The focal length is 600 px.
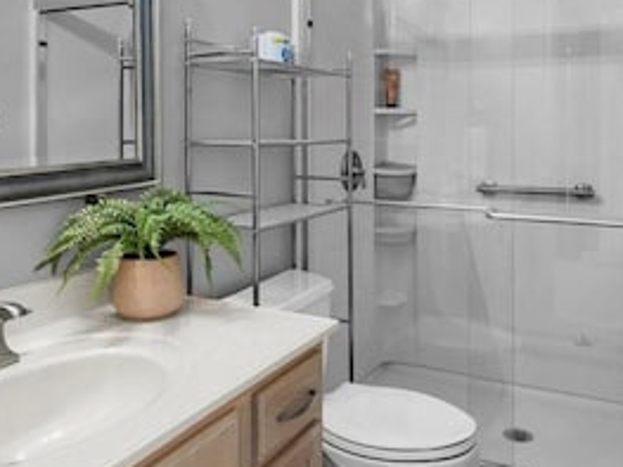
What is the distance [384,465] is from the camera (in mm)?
1739

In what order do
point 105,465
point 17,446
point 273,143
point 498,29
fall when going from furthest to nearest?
point 498,29
point 273,143
point 17,446
point 105,465

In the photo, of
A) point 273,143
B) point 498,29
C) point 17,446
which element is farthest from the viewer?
point 498,29

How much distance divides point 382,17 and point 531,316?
1.32 metres

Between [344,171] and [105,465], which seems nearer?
[105,465]

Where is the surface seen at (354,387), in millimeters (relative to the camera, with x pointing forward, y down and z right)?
(2140, 496, 153)

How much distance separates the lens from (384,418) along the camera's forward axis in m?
1.95

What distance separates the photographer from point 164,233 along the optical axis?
1408mm

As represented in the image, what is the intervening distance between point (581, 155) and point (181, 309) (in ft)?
4.97

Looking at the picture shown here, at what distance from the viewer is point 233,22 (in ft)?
6.21

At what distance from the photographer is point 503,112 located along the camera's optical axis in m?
2.23

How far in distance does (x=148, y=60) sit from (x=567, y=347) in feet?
6.13

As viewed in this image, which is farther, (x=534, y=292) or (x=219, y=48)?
(x=534, y=292)

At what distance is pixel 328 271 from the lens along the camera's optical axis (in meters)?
2.44

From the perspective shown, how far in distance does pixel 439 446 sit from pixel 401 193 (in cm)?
104

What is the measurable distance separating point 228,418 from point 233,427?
25mm

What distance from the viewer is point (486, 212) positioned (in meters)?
2.34

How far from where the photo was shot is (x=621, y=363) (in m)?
2.32

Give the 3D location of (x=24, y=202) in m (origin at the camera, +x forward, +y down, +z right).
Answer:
(1.33, -0.08, -0.61)

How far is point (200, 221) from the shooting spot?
141 cm

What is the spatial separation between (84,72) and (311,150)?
1071mm

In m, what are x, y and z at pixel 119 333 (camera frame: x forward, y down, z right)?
(1.38, 0.20, -0.41)
